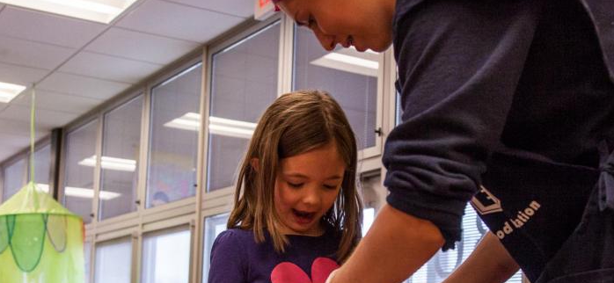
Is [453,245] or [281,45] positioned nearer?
[453,245]

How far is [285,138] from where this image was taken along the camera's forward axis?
161 centimetres

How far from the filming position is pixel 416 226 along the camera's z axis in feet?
2.97

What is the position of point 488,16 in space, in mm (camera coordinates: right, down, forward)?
(175, -121, 924)

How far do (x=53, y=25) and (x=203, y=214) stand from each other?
53.5 inches

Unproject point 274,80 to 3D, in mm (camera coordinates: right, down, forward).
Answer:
(-176, -326, 5151)

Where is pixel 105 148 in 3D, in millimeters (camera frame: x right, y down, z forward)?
(-1545, 52, 7383)

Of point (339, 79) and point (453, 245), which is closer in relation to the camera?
point (453, 245)

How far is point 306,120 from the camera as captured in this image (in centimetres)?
161

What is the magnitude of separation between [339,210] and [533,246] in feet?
2.50

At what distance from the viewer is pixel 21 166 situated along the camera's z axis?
9242 mm

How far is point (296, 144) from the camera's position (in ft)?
5.27

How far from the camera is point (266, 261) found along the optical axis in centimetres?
160

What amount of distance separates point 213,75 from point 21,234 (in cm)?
150

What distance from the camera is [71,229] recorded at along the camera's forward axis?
5.19 meters

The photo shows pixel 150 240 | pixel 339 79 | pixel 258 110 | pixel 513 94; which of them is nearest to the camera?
pixel 513 94

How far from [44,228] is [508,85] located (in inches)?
177

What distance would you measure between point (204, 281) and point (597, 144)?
468cm

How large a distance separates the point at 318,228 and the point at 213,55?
420 centimetres

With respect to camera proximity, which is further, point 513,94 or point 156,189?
point 156,189

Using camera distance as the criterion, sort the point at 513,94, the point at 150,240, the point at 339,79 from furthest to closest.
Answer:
the point at 150,240 → the point at 339,79 → the point at 513,94

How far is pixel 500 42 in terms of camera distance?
911mm

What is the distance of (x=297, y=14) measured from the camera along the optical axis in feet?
3.71
